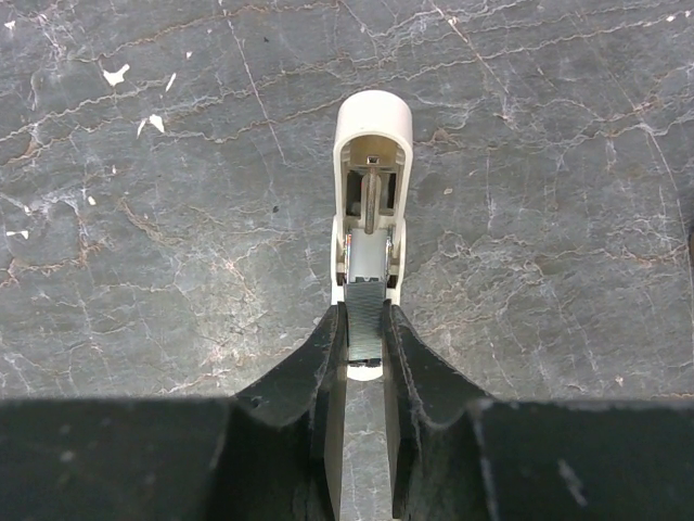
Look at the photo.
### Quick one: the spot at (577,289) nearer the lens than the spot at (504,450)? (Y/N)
N.

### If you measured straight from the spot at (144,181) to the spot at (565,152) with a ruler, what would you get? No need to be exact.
17 cm.

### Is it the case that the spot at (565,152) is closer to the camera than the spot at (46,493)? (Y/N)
N.

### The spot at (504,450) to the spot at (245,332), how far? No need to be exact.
18 cm.

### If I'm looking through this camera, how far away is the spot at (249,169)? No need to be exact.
19 cm.

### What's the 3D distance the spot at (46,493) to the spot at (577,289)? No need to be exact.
20 cm.

